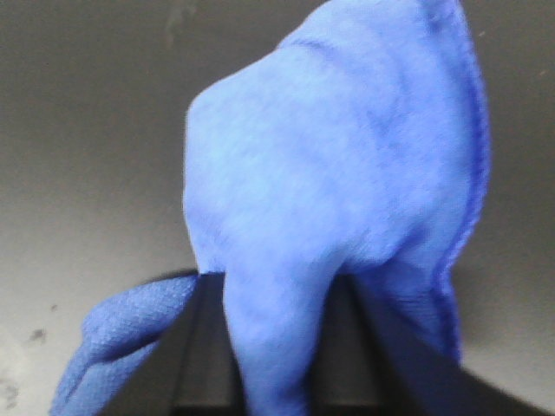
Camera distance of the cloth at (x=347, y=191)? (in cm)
11.2 cm from the camera.
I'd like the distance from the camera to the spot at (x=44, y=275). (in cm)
Approximately 15.0 cm.
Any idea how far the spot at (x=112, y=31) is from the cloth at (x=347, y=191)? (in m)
Around 0.115 m.
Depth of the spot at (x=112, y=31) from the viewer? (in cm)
16.6 cm or so.
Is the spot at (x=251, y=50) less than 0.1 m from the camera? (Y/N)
N
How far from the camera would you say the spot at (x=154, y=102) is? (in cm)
The depth is 16.0 cm.
